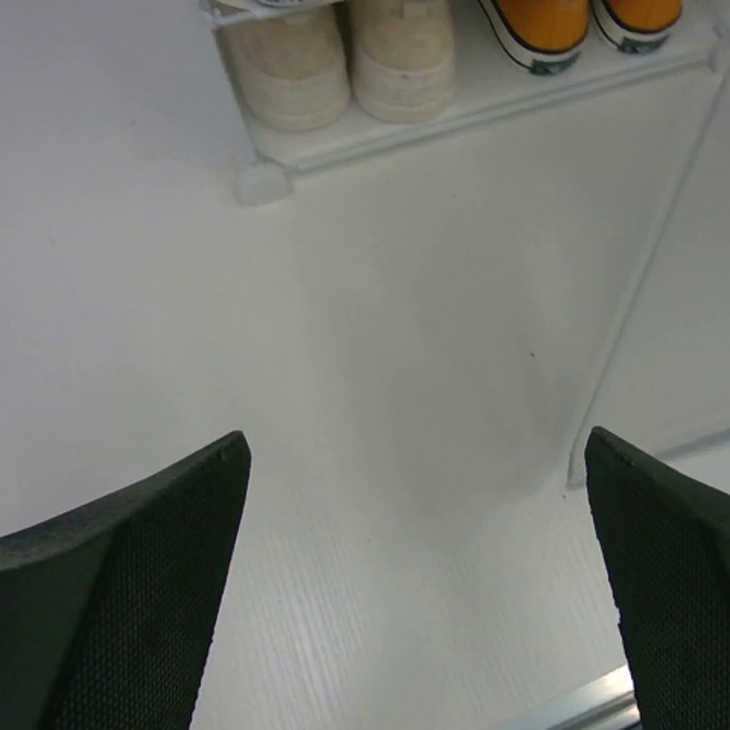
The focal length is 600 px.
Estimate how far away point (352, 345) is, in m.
0.415
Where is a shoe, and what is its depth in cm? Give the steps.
Location: (540, 34)
Opposite edges: (498, 38), (584, 38)
Size in the image = 584 − 498 = 86 px
Physical size ≈ 6.6 cm
Depth = focal length × physical size / size in the image = 600 × 6.6 / 86 = 46.0 cm
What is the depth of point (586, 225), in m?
0.452
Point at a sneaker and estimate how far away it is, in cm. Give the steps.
Location: (639, 26)
Opposite edges: (599, 27), (671, 27)
Size in the image = 671 − 599 = 72 px
Physical size ≈ 5.5 cm
Depth = focal length × physical size / size in the image = 600 × 5.5 / 72 = 45.8 cm
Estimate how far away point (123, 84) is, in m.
0.473
